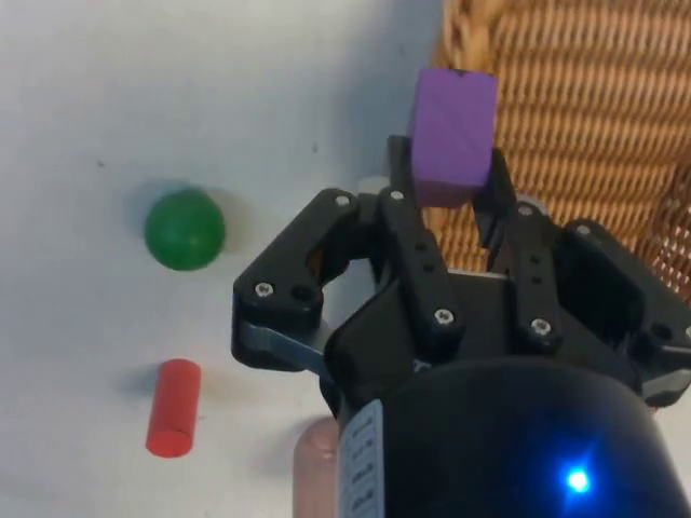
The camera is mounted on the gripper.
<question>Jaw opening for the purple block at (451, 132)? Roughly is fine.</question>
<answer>1 inch</answer>
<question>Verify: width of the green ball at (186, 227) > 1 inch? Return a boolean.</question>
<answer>true</answer>
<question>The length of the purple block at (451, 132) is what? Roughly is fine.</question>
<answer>2 inches</answer>
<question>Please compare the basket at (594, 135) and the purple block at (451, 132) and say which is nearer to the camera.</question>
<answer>the purple block</answer>
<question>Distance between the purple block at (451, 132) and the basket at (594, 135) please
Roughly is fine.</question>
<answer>7 inches</answer>
